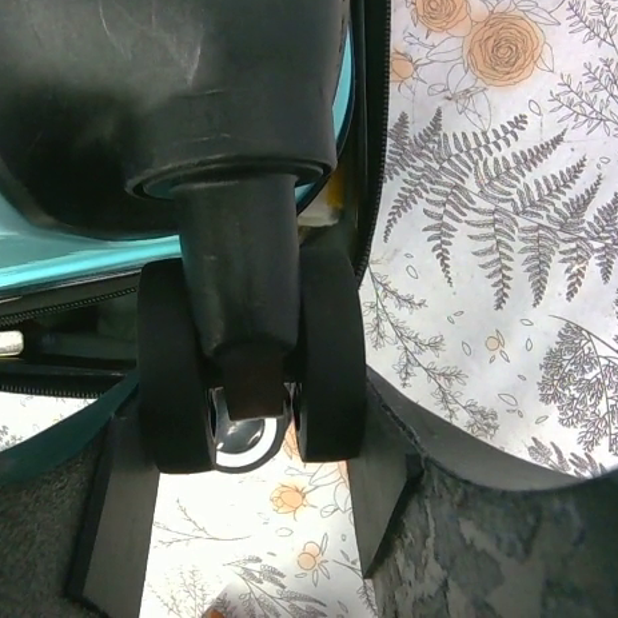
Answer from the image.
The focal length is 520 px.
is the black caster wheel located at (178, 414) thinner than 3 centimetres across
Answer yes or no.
yes
